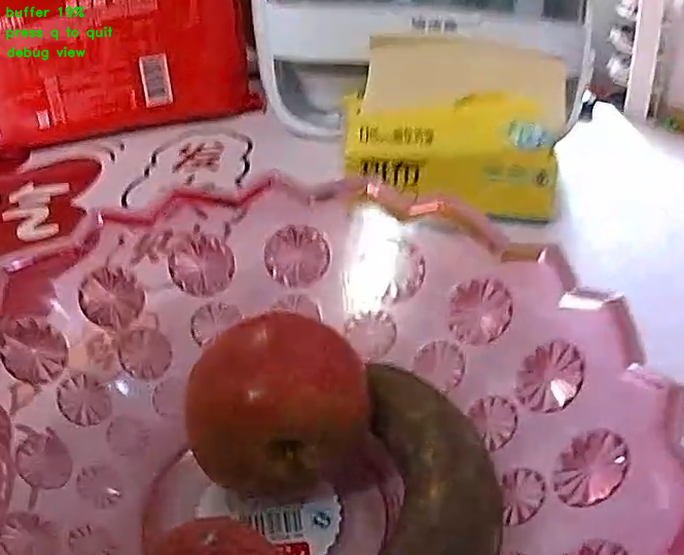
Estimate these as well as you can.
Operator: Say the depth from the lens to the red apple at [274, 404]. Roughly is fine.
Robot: 19cm
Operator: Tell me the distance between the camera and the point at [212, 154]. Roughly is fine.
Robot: 48cm
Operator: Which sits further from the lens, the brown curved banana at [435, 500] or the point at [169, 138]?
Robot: The point at [169, 138]
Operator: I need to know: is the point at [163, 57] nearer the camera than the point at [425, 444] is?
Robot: No
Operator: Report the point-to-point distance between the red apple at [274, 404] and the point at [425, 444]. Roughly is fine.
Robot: 5cm
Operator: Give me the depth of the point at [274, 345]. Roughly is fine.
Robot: 21cm
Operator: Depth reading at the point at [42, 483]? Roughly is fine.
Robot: 20cm
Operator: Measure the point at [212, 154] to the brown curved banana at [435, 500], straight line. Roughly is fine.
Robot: 36cm
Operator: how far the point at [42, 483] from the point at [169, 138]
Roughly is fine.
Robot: 37cm
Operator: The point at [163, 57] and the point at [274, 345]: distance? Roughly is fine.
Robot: 37cm
